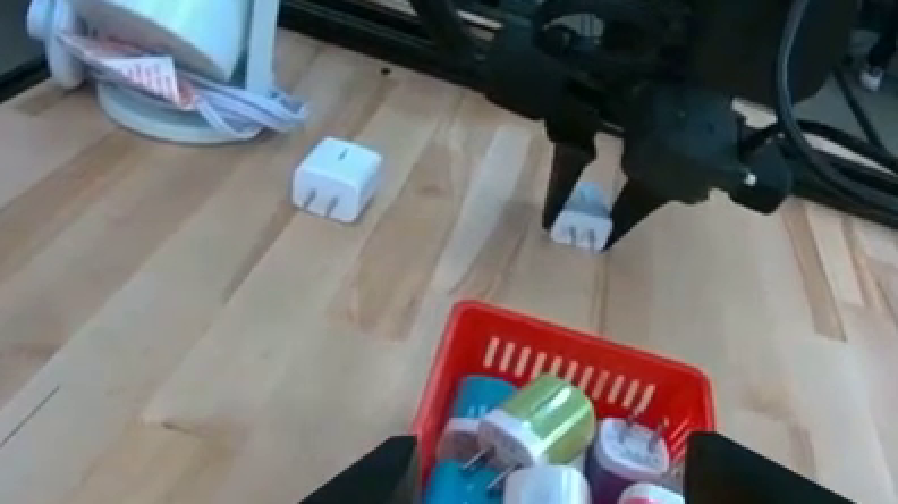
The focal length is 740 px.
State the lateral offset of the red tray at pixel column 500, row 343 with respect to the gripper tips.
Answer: left: 1.1cm
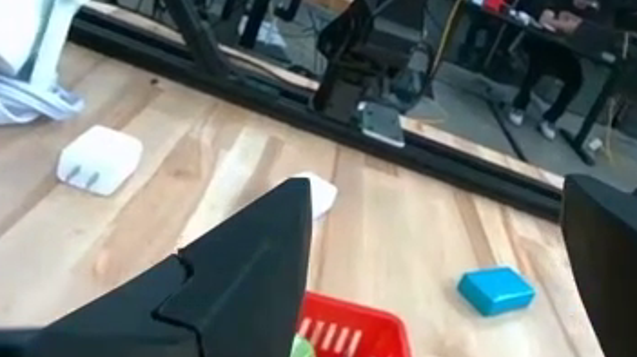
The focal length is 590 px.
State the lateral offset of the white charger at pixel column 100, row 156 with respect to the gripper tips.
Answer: left: 21.1cm
